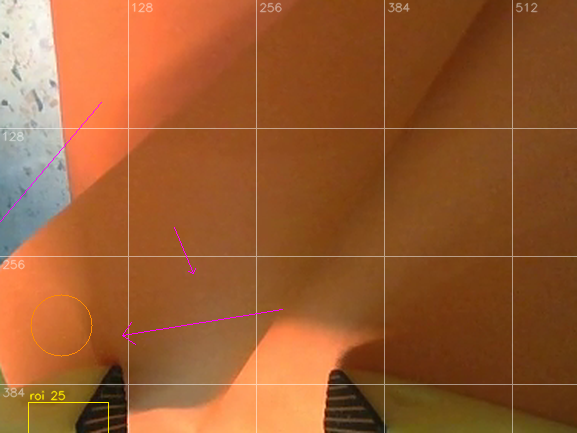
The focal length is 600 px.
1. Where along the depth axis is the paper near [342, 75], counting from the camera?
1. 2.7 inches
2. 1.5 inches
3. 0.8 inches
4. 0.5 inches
1.
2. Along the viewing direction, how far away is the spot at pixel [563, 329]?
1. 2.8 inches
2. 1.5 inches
1.
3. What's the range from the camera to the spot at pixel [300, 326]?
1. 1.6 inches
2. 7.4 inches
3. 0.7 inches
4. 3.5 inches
4.
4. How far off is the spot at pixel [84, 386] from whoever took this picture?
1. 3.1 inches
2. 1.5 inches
1.
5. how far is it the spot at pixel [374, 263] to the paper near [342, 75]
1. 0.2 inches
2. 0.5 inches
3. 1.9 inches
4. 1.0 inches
4.
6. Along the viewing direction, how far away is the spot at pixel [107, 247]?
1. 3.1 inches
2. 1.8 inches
1.
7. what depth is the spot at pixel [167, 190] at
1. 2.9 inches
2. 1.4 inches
1.
